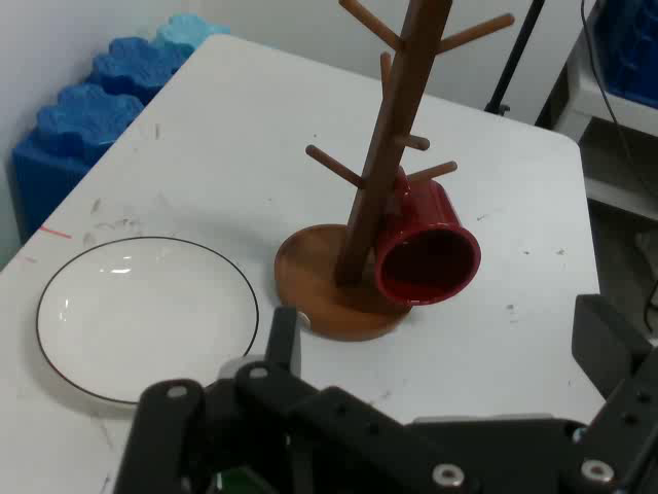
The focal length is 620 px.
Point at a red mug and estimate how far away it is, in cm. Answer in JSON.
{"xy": [428, 256], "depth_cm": 63.2}
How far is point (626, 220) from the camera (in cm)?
181.3
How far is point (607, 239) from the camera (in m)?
1.73
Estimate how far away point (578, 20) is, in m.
1.24
